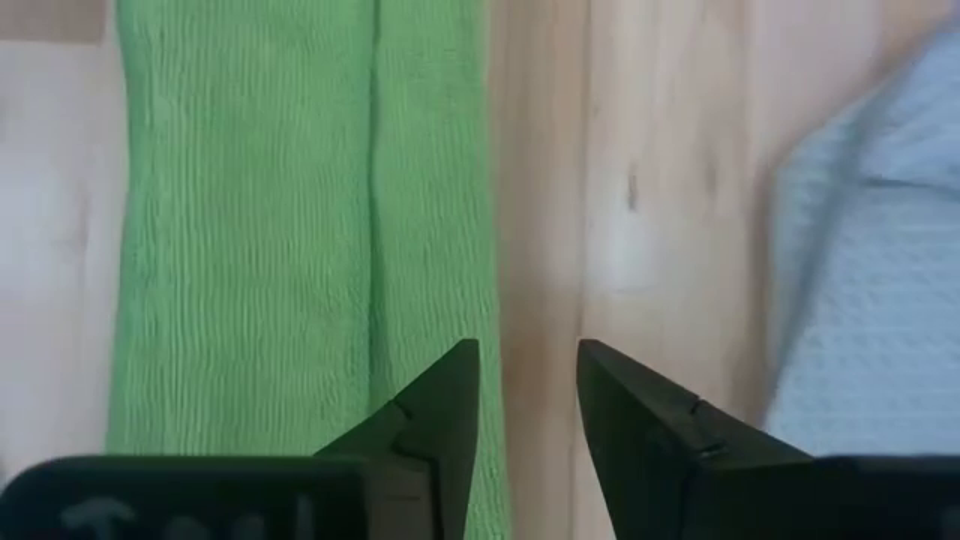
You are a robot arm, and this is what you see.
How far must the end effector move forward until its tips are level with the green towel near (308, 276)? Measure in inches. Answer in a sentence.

The fingertips would come level with the green towel near (308, 276) after a forward move of 1.7 inches.

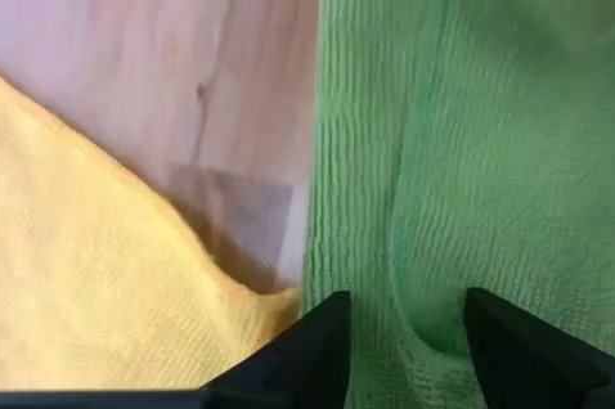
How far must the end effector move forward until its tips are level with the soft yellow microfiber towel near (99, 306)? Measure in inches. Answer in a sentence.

The fingertips would come level with the soft yellow microfiber towel near (99, 306) after a forward move of 0.5 inches.

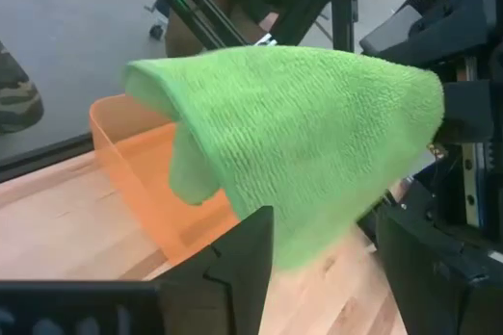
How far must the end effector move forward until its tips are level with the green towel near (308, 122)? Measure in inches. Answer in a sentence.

The fingertips would come level with the green towel near (308, 122) after a forward move of 1.4 inches.

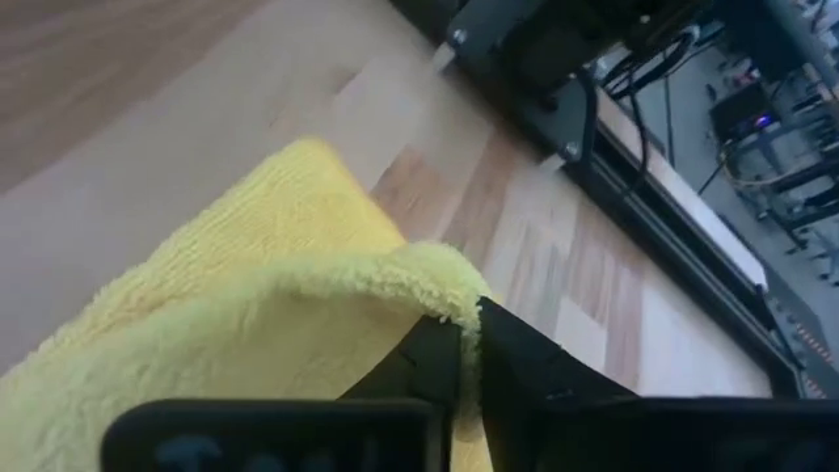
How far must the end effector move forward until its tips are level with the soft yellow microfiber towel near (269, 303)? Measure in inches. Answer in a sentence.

The fingertips would come level with the soft yellow microfiber towel near (269, 303) after a forward move of 0.7 inches.

